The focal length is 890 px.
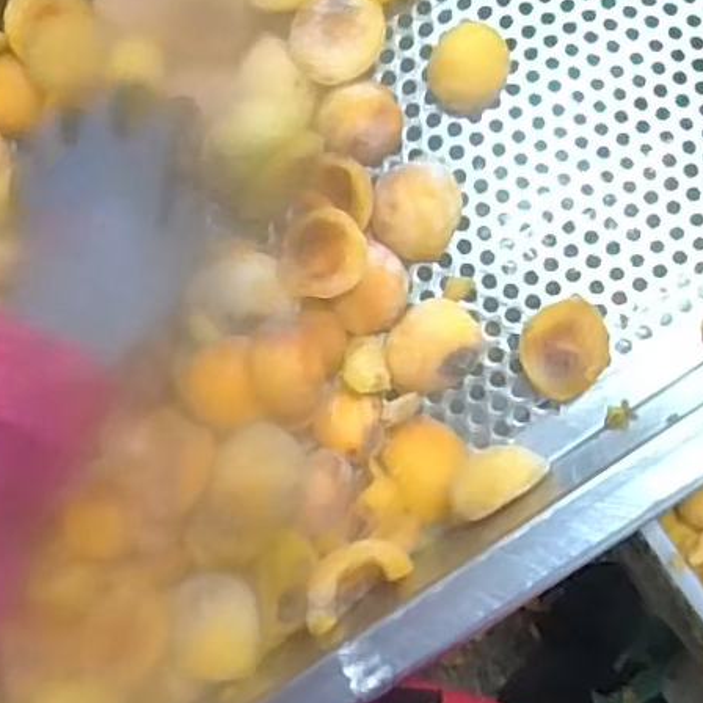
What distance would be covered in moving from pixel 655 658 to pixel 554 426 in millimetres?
936

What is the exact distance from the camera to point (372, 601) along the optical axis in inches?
20.21

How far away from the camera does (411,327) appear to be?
55.2 centimetres

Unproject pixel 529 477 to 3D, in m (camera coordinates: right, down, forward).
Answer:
(0.098, 0.069, 0.495)

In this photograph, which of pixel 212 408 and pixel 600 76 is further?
pixel 600 76

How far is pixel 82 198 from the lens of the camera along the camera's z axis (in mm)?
462

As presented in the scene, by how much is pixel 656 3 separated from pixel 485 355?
0.835ft

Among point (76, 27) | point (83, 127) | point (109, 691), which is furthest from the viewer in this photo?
point (76, 27)

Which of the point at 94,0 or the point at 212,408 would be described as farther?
the point at 94,0

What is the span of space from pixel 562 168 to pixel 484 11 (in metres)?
0.12

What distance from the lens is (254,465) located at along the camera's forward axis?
1.642ft

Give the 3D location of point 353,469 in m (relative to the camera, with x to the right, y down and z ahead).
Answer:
(0.001, 0.072, 0.547)

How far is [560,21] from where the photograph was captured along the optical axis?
57.0 centimetres

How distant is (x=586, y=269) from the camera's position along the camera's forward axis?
560 mm

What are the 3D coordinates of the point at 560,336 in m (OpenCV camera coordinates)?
(0.124, -0.009, 0.529)

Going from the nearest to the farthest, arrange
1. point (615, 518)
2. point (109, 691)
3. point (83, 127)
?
point (615, 518)
point (83, 127)
point (109, 691)

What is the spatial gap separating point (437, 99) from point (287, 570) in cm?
30.5

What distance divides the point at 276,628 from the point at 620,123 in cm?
37.2

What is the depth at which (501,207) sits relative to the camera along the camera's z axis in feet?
1.86

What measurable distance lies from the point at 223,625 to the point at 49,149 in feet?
0.93

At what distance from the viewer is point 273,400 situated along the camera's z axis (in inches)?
19.67

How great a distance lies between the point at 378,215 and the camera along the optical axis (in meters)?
0.55
